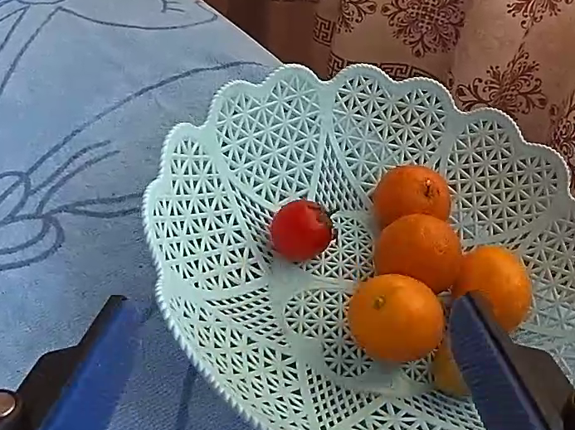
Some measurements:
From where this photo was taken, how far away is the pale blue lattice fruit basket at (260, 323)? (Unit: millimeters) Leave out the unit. 203
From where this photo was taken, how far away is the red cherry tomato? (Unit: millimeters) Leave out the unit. 226
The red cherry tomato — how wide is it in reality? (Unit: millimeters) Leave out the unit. 28
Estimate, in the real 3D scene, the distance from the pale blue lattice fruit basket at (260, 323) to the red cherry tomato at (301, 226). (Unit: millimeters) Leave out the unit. 48
